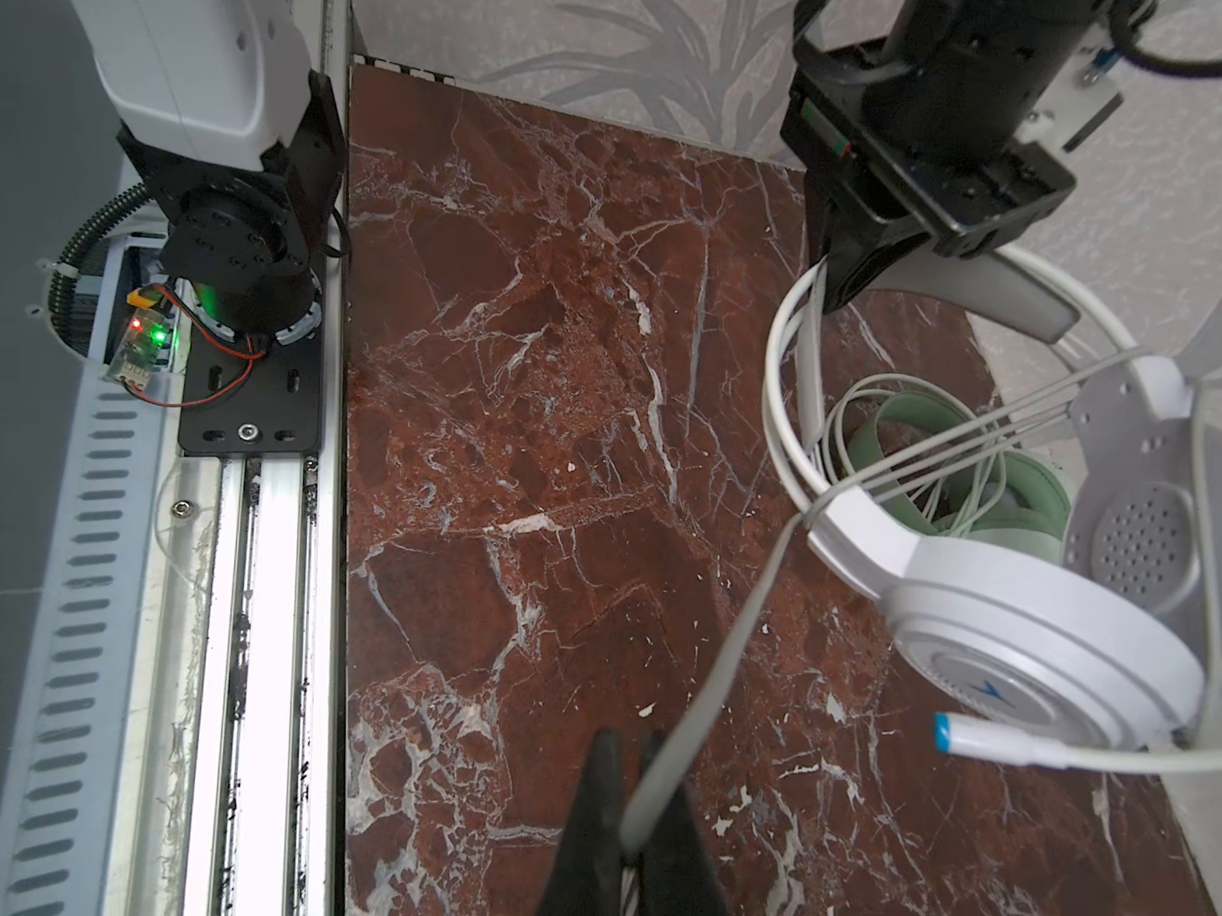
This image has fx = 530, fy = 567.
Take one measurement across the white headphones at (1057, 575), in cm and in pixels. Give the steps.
True size ≈ 20.7 cm
Edge pixels: (1041, 259), (1067, 766)
Apparent size = √((1067 − 1041)² + (766 − 259)²) = 508 px
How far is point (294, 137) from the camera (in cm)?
23.7
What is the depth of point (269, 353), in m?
0.331
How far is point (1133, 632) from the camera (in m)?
0.168
